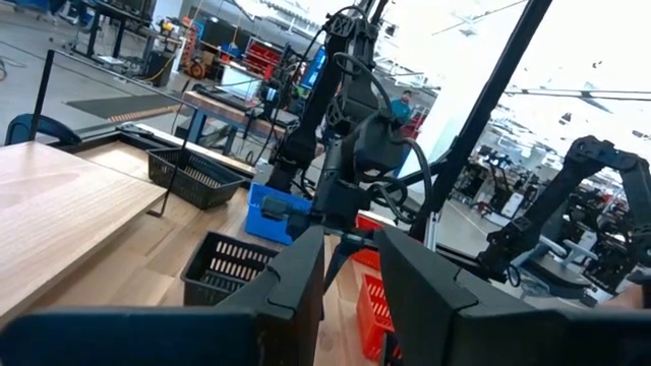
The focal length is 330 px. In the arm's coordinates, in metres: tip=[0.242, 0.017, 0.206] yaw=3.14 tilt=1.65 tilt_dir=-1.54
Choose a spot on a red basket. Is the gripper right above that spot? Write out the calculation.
Red basket: at (373, 323)
Spot straight below the gripper: below the picture
Offset right in the picture ~ 0.126 m
Offset up in the picture ~ 0.240 m
Picture right, in the arm's axes = (cos(yaw), sin(yaw)) = (cos(3.14), sin(3.14)) = (-1.000, 0.002)
Picture up, in the arm's axes = (-sin(yaw), cos(yaw)) = (-0.002, -1.000)
Move = offset right * picture right + offset up * picture up = 0.126 * (-1.000, 0.002) + 0.240 * (-0.002, -1.000) = (-0.126, -0.240) m
Target = tip + move = (0.242, 0.017) + (-0.126, -0.240) = (0.116, -0.223) m
Distance to move = sqrt((-0.126)**2 + (-0.240)**2) = 0.271 m
Lined up (within 0.02 m)? 0.271 >= 0.02, so no
